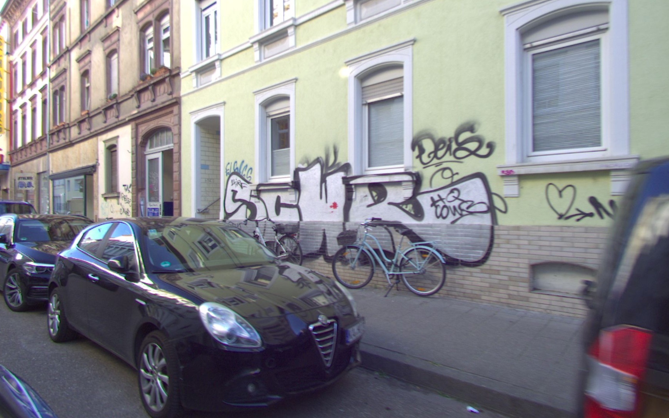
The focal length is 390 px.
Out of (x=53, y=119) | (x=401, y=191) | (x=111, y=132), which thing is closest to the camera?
(x=401, y=191)

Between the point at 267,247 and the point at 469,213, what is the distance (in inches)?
115

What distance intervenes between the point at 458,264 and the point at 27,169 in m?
27.0

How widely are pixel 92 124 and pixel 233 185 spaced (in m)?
10.4

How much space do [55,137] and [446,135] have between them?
2060cm

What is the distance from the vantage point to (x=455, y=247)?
5.55 meters

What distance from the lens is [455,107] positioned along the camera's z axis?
5616mm

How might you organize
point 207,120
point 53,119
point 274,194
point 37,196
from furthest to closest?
point 37,196 > point 53,119 > point 207,120 > point 274,194

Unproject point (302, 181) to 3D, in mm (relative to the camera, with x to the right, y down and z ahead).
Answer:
(-640, -528, 7699)

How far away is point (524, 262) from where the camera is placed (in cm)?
496

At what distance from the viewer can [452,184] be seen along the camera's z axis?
5694mm

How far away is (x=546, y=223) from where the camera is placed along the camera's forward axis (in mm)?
4880

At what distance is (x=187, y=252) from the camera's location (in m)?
5.58

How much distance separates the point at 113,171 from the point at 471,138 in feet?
45.3

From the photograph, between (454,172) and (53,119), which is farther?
(53,119)

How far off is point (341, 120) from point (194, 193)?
535 centimetres

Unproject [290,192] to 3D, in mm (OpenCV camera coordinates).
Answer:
(-913, -336, 7897)

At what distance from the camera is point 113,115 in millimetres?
14126

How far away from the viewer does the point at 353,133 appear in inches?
270

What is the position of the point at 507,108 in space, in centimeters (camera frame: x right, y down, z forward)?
(231, -131, 513)

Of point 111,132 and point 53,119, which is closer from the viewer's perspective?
point 111,132

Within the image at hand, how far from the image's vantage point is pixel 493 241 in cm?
519

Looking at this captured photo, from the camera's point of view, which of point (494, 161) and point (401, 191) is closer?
point (494, 161)
